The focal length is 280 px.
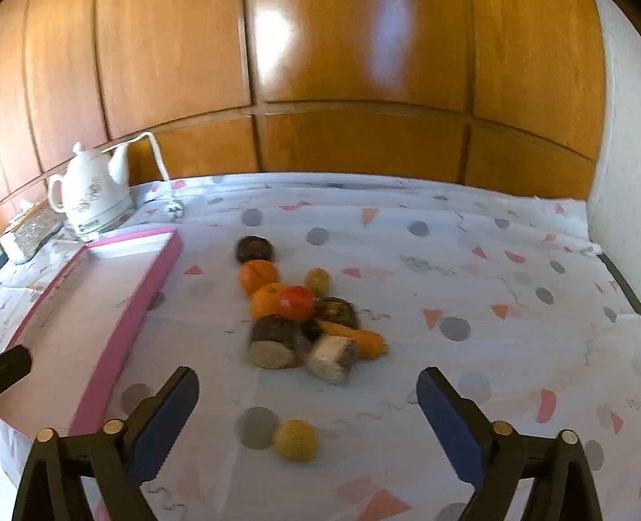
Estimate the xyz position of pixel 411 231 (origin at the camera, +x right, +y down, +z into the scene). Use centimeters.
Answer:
(12.3, -4.0, 36.1)

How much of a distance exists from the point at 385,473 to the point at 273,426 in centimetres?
7.9

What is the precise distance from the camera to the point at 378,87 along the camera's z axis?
0.403 meters

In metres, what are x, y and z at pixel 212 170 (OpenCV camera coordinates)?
(-0.215, -0.187, 0.515)

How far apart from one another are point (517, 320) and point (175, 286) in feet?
1.212

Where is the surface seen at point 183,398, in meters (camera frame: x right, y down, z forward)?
(-0.051, 0.050, 0.085)

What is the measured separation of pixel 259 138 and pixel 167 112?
209 mm

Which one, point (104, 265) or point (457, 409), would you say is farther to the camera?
point (104, 265)

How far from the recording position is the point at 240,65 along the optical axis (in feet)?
1.288

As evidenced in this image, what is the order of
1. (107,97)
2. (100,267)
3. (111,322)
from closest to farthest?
1. (111,322)
2. (100,267)
3. (107,97)

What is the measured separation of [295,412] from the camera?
16.7cm

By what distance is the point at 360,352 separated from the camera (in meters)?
0.197

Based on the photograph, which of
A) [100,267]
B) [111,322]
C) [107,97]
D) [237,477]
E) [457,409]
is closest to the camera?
[457,409]

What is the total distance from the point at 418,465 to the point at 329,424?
0.067m

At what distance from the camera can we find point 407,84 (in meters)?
0.391

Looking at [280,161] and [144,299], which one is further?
[280,161]

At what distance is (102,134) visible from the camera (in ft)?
1.513

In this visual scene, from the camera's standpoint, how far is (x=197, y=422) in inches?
6.05

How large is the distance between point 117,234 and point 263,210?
0.846 feet

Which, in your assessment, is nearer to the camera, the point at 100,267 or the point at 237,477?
the point at 237,477

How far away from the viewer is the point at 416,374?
0.191m

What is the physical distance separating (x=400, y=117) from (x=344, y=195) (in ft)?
0.590

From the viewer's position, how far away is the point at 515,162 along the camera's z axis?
1.405ft
